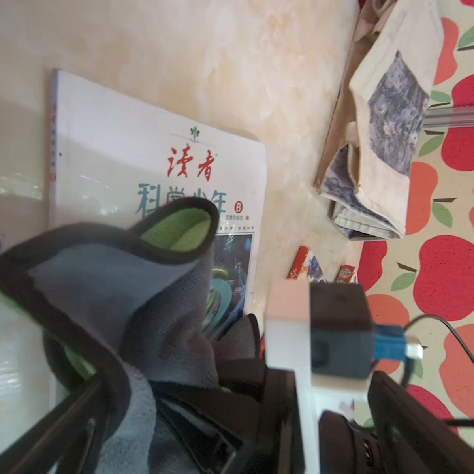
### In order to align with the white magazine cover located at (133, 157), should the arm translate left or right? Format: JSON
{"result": "left"}

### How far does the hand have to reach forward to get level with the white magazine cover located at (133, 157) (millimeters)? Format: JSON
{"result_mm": 113}

